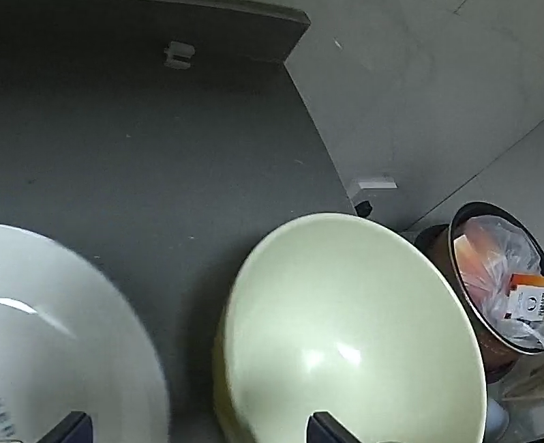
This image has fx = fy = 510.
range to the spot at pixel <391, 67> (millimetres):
513
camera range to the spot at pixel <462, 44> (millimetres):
508
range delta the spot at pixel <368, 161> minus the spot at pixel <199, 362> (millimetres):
440
